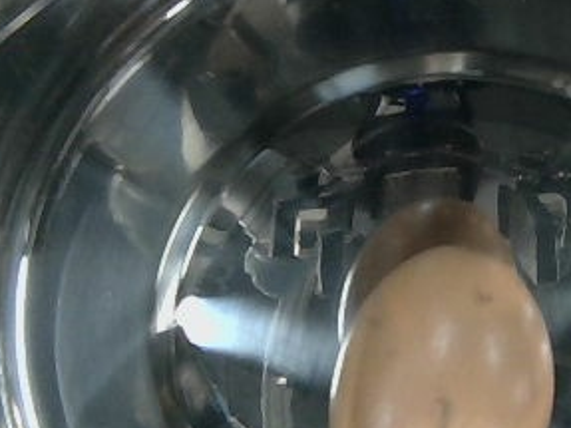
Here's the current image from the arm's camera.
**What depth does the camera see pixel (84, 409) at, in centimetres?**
22.1 cm

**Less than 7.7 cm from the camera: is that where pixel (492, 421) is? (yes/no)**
no

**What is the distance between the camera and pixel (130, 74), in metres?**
0.188 m

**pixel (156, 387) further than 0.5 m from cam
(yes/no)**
no

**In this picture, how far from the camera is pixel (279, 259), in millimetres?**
213 mm

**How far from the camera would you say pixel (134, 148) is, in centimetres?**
20.0 cm

